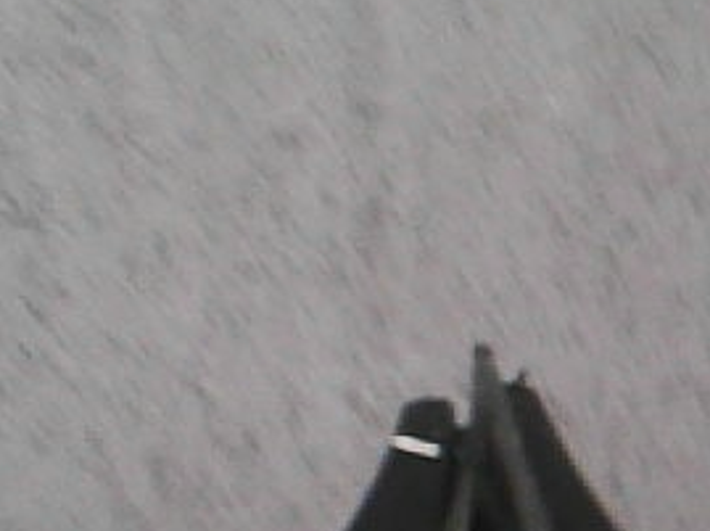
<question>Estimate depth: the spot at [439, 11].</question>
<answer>The camera is 0.355 m from the spot at [439, 11].</answer>
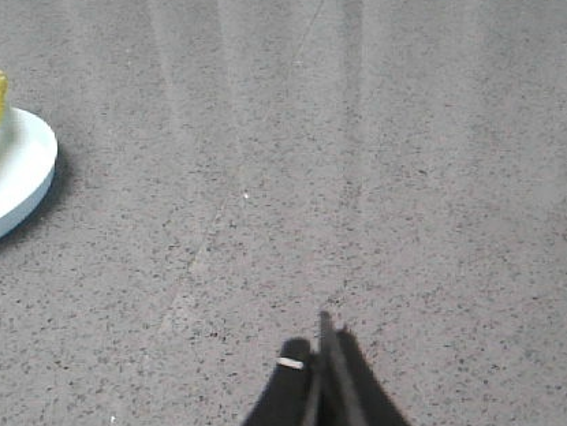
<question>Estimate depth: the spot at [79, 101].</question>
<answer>The camera is 0.547 m from the spot at [79, 101].</answer>
